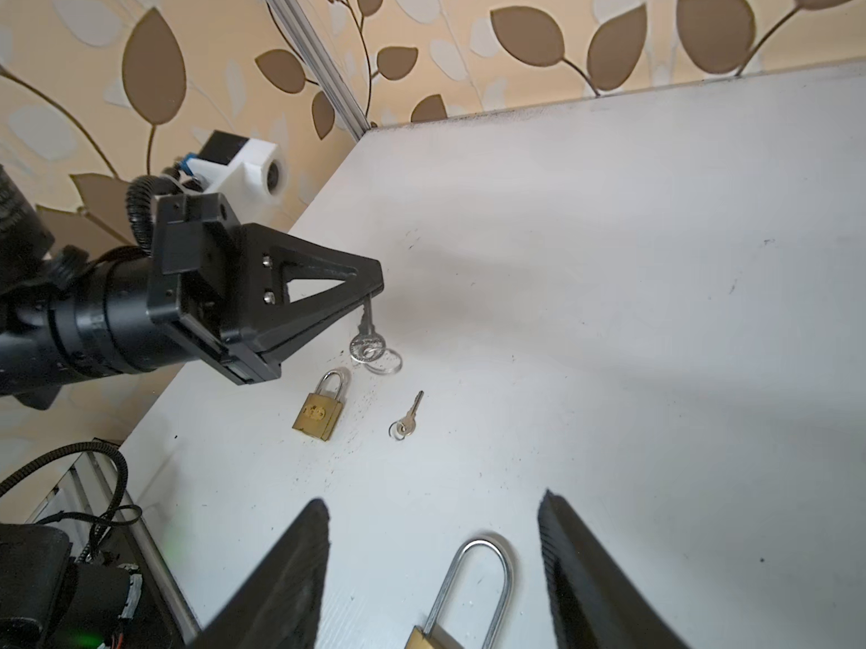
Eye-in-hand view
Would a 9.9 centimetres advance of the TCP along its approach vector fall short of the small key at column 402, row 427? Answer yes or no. Yes.
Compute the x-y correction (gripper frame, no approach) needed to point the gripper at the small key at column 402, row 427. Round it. Left: 3 centimetres and down: 17 centimetres.
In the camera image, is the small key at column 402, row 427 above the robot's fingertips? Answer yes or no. Yes.
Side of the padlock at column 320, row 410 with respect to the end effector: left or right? Left.
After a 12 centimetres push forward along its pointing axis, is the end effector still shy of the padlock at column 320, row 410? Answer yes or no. Yes.
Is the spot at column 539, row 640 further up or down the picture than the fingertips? Down.
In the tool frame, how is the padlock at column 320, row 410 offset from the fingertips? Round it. Left: 12 centimetres, down: 18 centimetres and forward: 25 centimetres.
